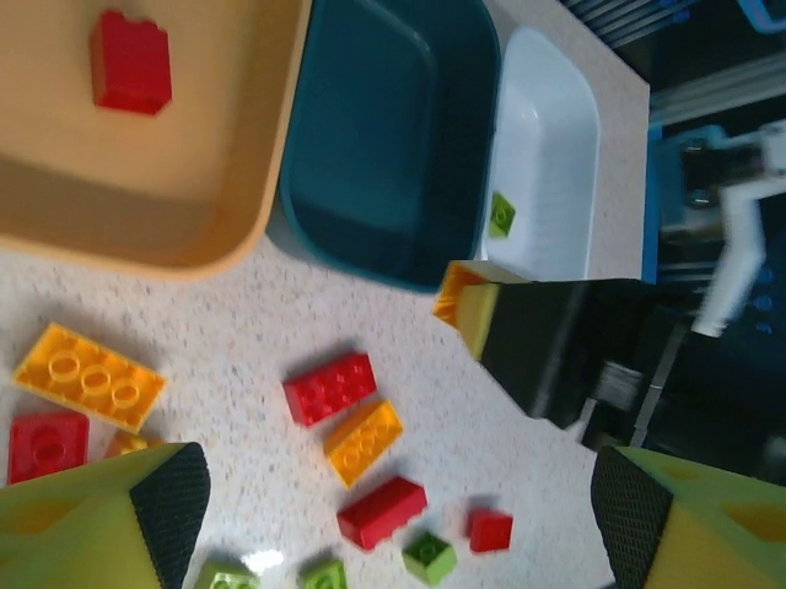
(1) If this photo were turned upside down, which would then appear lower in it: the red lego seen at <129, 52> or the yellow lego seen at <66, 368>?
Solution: the red lego
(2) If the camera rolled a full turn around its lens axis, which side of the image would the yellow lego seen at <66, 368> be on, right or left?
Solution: left
